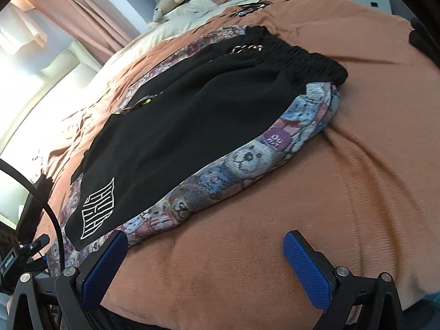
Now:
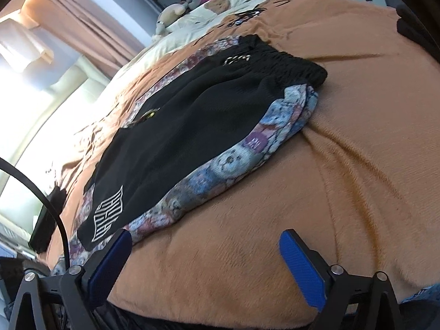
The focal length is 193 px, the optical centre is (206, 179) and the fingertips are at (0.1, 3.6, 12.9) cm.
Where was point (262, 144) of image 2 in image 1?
[285, 142]
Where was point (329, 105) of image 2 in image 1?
[349, 107]
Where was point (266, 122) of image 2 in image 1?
[289, 118]
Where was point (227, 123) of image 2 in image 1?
[241, 116]
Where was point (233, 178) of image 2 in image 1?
[251, 178]
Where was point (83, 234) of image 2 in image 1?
[70, 229]
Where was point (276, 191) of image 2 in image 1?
[298, 195]
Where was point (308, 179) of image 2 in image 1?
[332, 184]
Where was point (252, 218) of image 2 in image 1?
[272, 224]
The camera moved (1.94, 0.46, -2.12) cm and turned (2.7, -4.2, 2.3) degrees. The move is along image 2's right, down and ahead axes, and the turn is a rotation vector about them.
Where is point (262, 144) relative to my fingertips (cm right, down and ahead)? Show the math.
Same point in image 1: (285, 142)
Lens distortion: small
Corrected for the turn = (285, 142) rotated by (-2.7, 4.2, -2.3) degrees = (300, 147)
Disparity in x = 300 - 262 = 38 px
Pixels from centre = 300 - 206 = 94 px
Depth = (focal length * move right - pixels from centre * move ahead) / disparity = (193 * 1.94 - 94 * (-2.12)) / 38 = (374.42 - (-199.28)) / 38 = 573.7 / 38 = 15.1 cm
Right of the camera ≈ 4.6 cm
Down from the camera ≈ -2.8 cm
Offset = (right, down, depth) - fingertips = (4.6, -2.8, 15.1) - (0.1, 3.6, 12.9) = (4.5, -6.4, 2.2) cm
If I closed now, would that point be between the fingertips? no
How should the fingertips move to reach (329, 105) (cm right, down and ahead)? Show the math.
Same point in image 1: (349, 107)
Lens distortion: too large to triangulate
Depth ≈ 13.8 cm
Right of the camera ≈ 11.1 cm
Down from the camera ≈ -6.7 cm
Offset = (right, down, depth) - fingertips = (11.1, -6.7, 13.8) - (0.1, 3.6, 12.9) = (11.0, -10.3, 0.9) cm
If I closed now, would that point be between the fingertips? no
